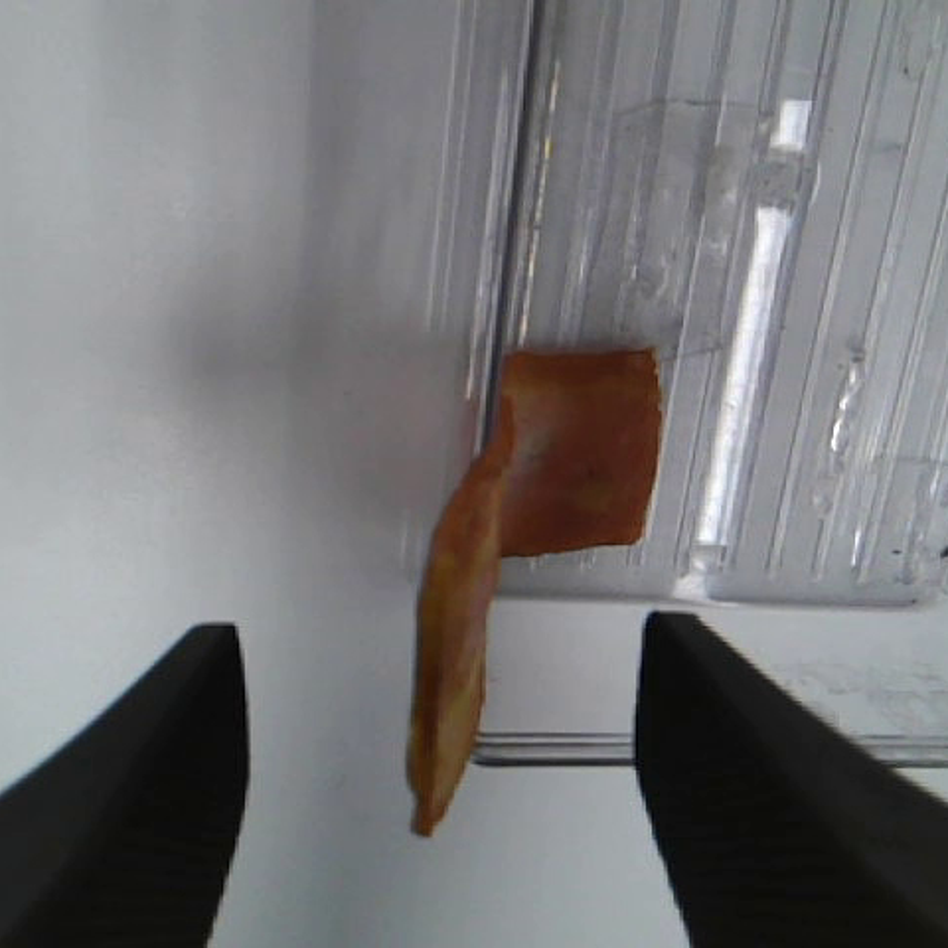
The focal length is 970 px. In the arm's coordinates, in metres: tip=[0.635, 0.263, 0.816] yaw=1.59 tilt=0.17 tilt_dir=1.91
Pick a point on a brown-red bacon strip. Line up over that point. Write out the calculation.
Brown-red bacon strip: pixel (571, 449)
Spot straight below the gripper: (434, 686)
Error right in the picture ≈ 0.042 m
Error up in the picture ≈ 0.002 m
Picture right, in the arm's axes = (cos(yaw), sin(yaw)) = (cos(1.59), sin(1.59)) = (-0.019, 1.000)
Picture up, in the arm's axes = (-sin(yaw), cos(yaw)) = (-1.000, -0.019)
Move = error right × picture right + error up × picture up = 0.042 × (-0.019, 1.000) + 0.002 × (-1.000, -0.019) = (-0.003, 0.042) m
Target = tip + move = (0.635, 0.263) + (-0.003, 0.042) = (0.632, 0.305) m
Distance to move = √((-0.003)² + 0.042²) = 0.042 m
Lined up before the move (within 0.02 m)? 0.042 ≥ 0.02, so no
